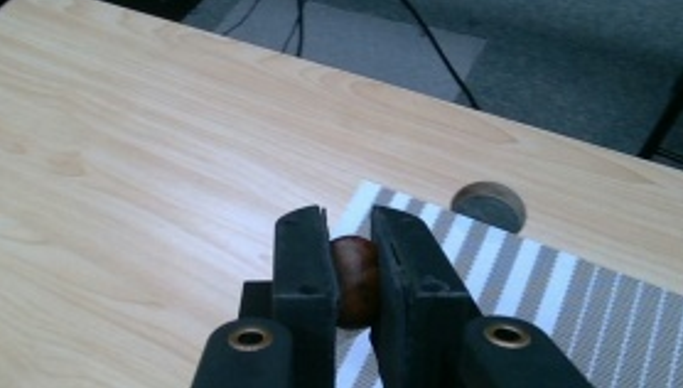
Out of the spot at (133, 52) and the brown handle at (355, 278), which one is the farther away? The spot at (133, 52).
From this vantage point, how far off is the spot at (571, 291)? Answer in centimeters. About 33.6 cm.
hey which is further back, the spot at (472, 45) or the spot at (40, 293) The spot at (472, 45).
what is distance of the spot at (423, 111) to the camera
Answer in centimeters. About 42.9 cm.
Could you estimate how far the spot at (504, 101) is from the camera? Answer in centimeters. About 131.2 cm.
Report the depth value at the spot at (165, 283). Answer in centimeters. About 35.3 cm.
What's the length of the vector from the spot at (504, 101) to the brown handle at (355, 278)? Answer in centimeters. About 129.8 cm.
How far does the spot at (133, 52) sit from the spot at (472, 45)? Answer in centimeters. About 110.5 cm.
